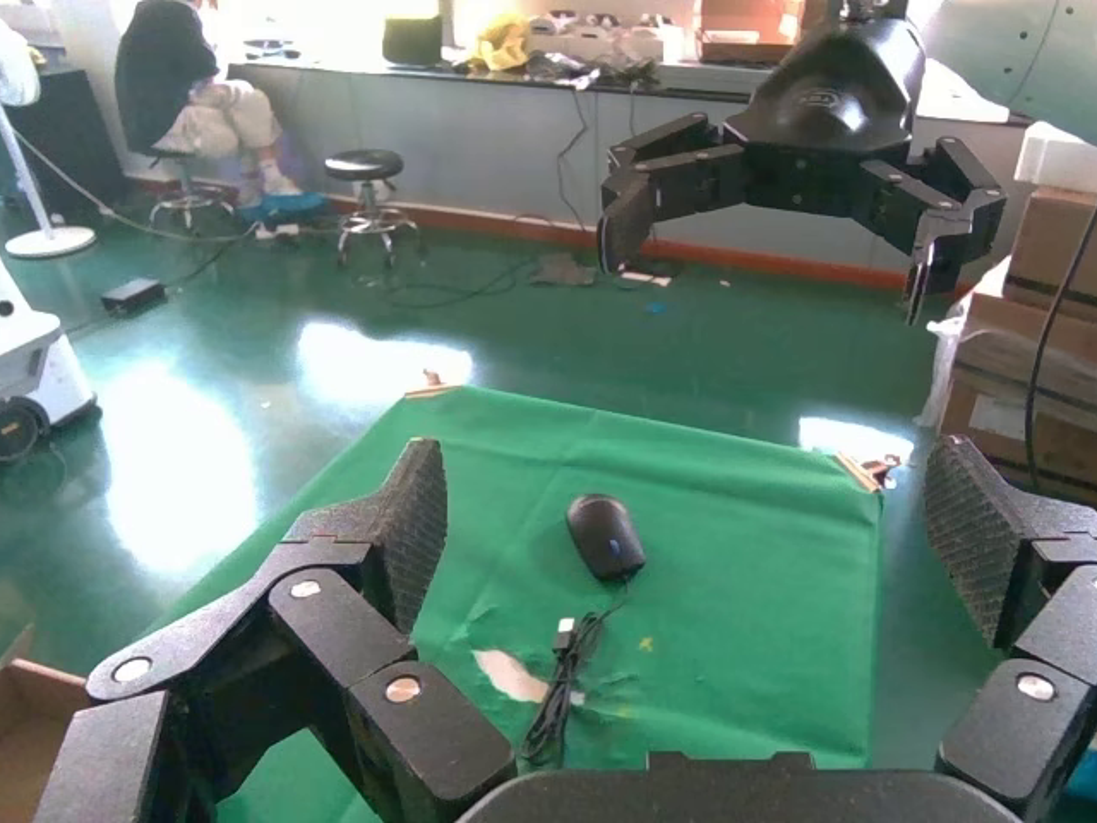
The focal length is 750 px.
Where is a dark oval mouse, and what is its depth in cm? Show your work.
Location: (607, 534)
Edges: (579, 550), (632, 523)
Size in the image = sqrt((632 - 579)^2 + (550 - 523)^2) = 59 px
Physical size: about 5.4 cm
Distance from the camera = focal length * physical size / size in the image = 750 * 5.4 / 59 = 68.6 cm
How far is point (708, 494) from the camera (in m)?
0.761
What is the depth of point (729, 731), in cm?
54.6
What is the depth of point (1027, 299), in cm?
163.6
